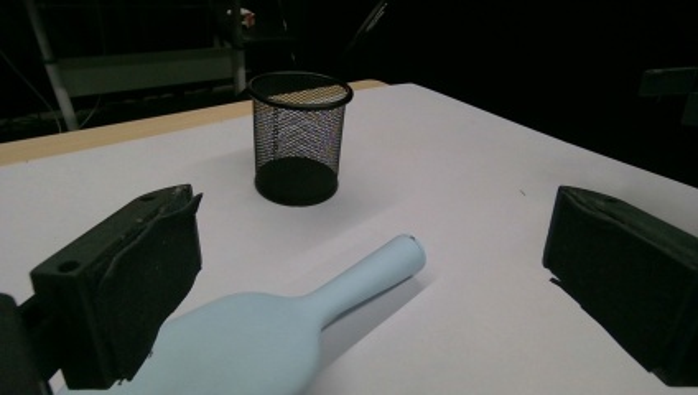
A gripper closing on the cup needs an opening of about 76 mm.
The depth at the cup is 312 mm.
Based on the photo, the length of the cup is estimated at 127 mm.
